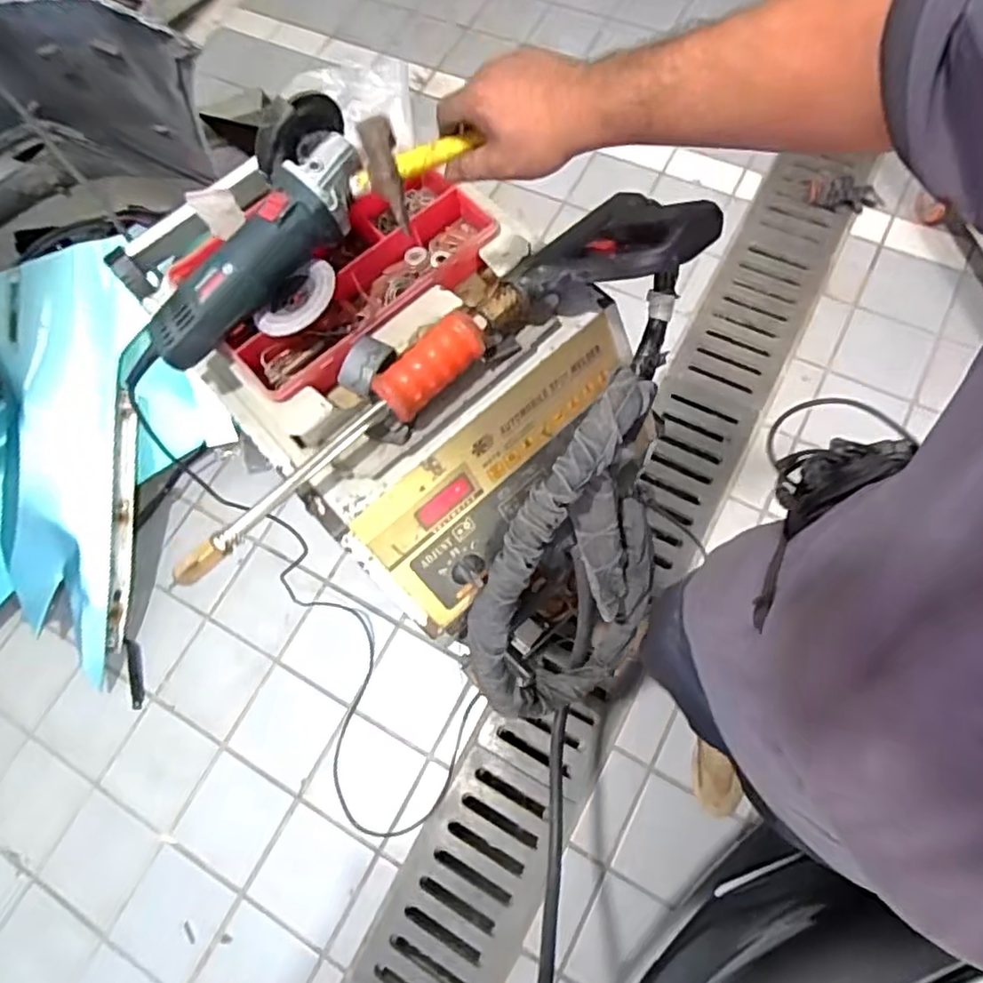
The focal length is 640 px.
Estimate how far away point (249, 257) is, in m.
0.57
